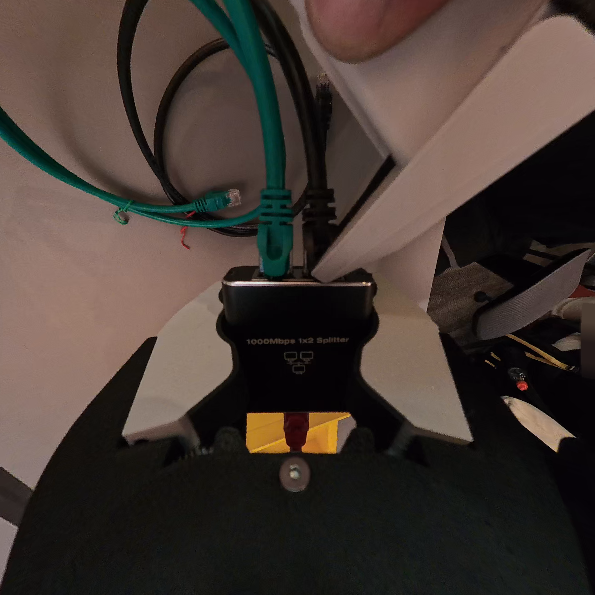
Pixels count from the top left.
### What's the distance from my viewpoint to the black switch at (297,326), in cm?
9.1cm

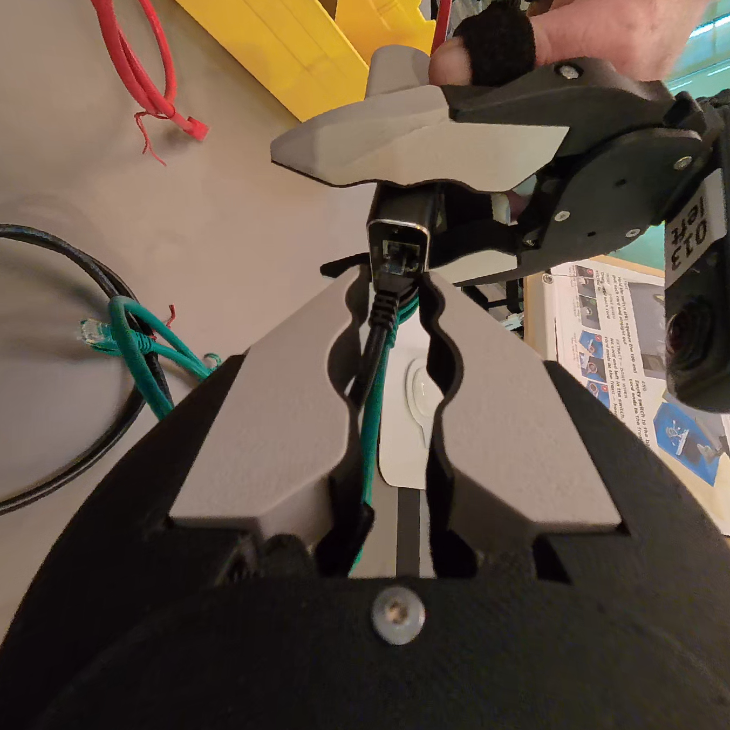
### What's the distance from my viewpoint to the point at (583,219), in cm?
16.3cm

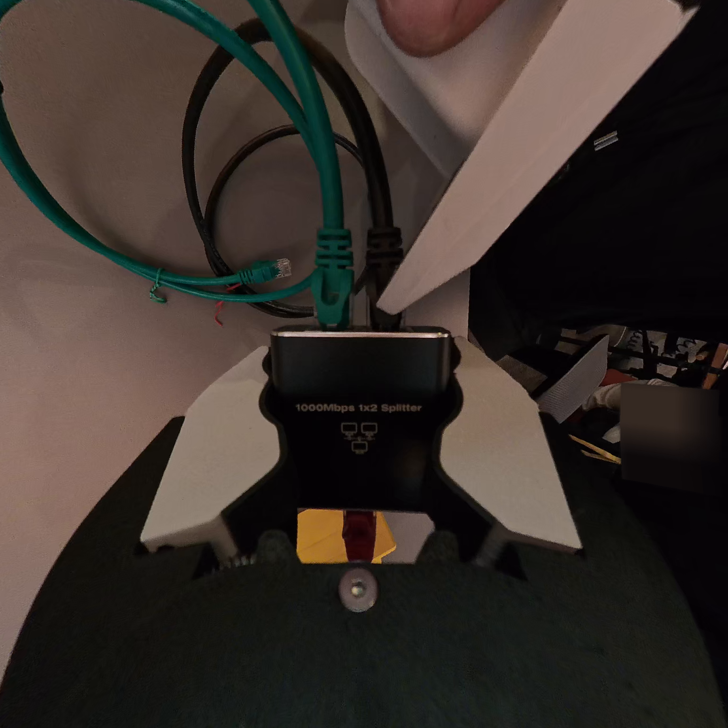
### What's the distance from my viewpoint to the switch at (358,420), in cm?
9.5cm

